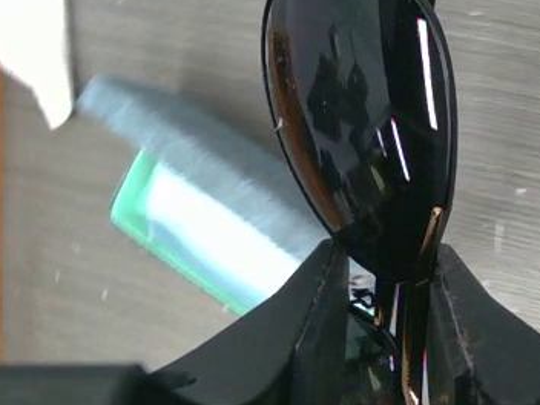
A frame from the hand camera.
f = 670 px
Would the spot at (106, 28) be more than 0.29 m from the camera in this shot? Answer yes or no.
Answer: yes
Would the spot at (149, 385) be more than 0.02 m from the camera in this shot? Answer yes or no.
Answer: yes
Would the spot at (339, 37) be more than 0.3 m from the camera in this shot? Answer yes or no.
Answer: no
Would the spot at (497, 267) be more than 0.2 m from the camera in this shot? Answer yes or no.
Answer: yes
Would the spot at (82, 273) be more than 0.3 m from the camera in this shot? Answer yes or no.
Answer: yes
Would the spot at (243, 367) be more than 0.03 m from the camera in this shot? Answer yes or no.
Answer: yes
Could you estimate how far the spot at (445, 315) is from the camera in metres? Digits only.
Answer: 0.096
